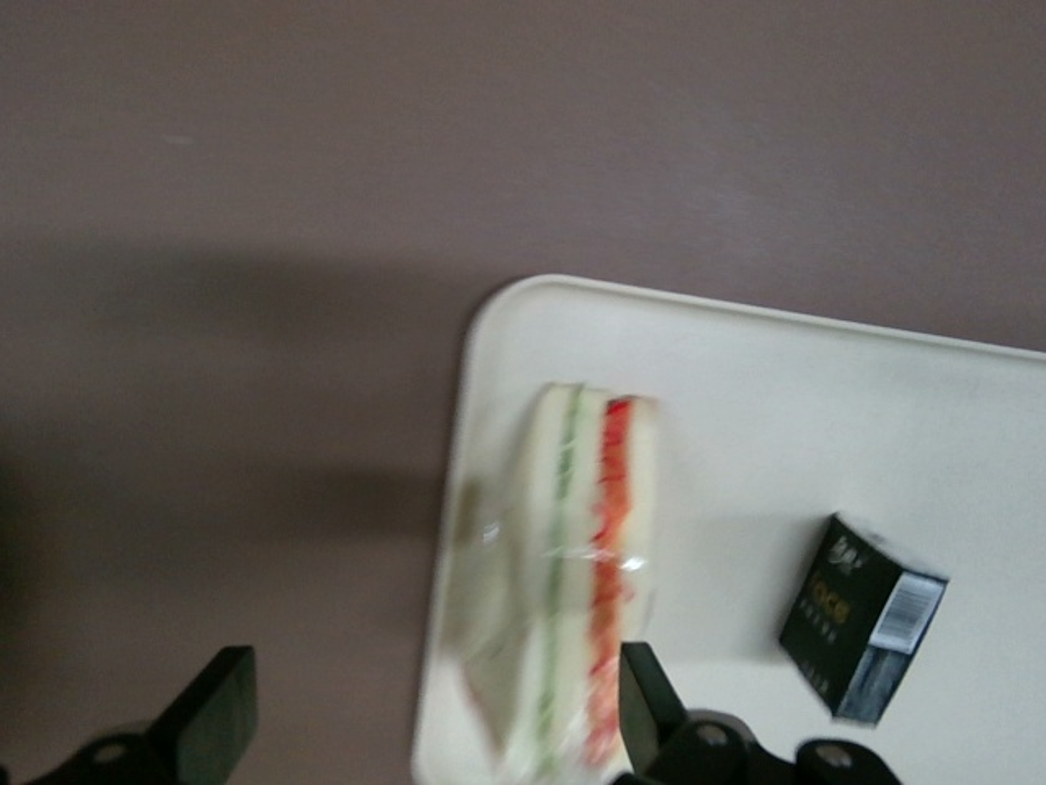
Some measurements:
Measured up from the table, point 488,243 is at 0.0 in.
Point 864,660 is 1.9 in above the table.
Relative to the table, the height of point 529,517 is 1.6 in.
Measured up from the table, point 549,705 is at 3.6 in.
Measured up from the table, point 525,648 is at 3.0 in.
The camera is 10.8 in above the table.
